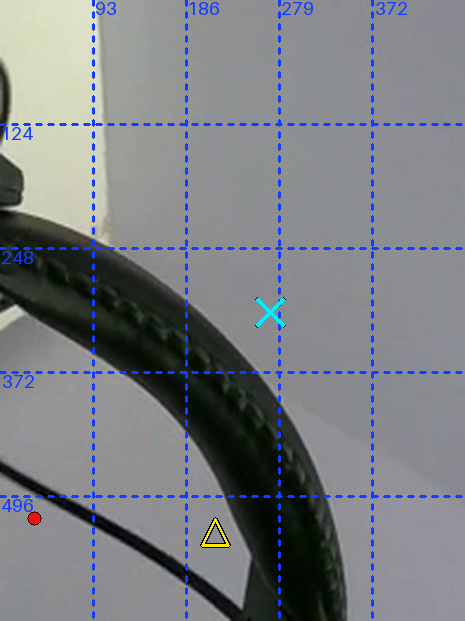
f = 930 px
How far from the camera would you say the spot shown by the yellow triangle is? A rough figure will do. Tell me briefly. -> 0.93 m or so.
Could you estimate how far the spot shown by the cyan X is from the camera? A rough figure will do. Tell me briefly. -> 0.99 m.
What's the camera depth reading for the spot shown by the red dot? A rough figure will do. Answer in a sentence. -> I'd estimate 0.92 m.
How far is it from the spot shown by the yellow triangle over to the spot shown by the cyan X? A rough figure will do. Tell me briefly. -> Close to 0.23 m.
